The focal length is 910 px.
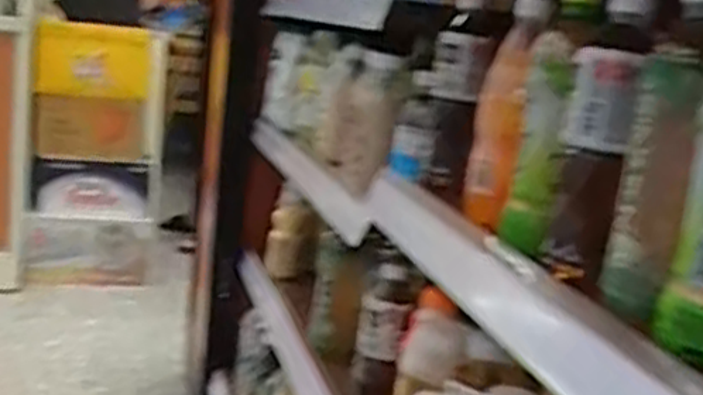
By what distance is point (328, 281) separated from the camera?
1.493 metres

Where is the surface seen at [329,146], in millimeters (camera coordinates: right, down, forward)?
(-36, -85, 1516)

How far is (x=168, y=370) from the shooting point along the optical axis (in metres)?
2.854

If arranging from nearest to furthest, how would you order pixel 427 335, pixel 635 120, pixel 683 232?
pixel 683 232 → pixel 635 120 → pixel 427 335

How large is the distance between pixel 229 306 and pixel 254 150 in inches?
17.09

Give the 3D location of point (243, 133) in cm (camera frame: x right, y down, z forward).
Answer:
(-26.6, -15.8, 225.9)

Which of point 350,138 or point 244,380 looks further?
point 244,380

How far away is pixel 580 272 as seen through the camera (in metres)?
0.693

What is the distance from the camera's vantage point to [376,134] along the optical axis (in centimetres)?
128.3

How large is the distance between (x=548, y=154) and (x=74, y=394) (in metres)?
2.331

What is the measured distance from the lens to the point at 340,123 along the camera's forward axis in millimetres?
1426

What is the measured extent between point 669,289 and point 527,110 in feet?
0.791

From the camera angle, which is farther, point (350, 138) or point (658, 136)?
point (350, 138)

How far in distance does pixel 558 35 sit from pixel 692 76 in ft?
0.597

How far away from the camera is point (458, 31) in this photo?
101.6cm

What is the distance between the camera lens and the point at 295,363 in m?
1.657

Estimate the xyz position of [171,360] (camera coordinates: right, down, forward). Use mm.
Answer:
(-560, 507, 2850)

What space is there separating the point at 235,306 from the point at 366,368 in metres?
1.124

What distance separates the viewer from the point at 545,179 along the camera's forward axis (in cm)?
72.9

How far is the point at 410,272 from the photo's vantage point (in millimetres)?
1195

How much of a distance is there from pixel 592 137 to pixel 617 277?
0.366ft

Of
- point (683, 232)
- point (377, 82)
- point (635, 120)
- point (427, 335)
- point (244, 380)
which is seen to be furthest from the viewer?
point (244, 380)

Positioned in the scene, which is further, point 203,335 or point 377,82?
point 203,335
